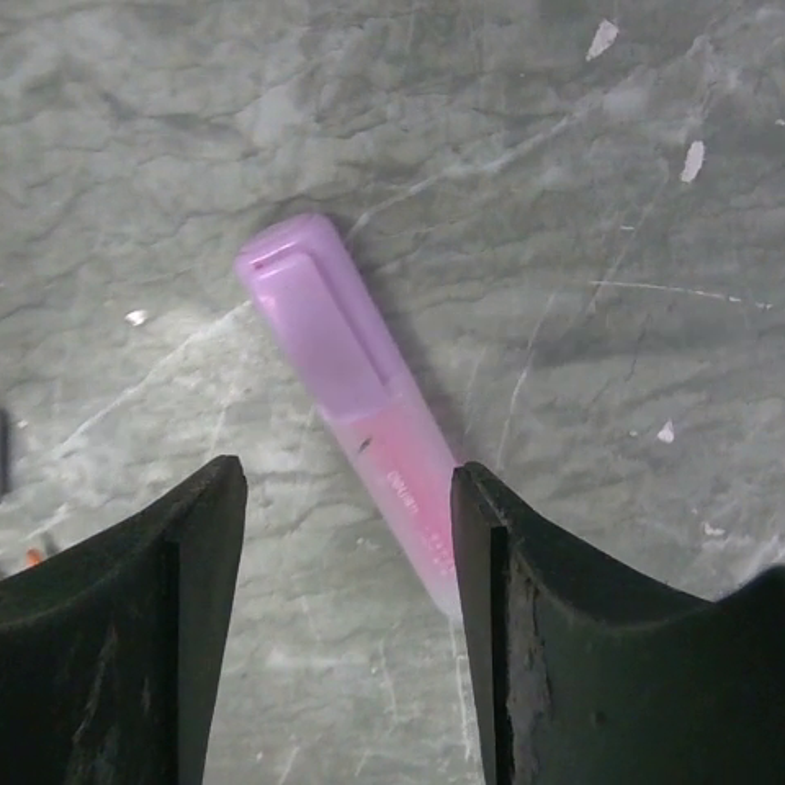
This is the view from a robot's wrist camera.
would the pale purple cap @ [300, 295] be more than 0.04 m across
no
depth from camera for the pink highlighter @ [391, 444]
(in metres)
0.166 m
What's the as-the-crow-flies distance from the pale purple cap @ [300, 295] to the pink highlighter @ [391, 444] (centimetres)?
4.2 cm
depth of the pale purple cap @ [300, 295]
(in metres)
0.147 m
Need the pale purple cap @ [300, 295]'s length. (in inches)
1.8 in
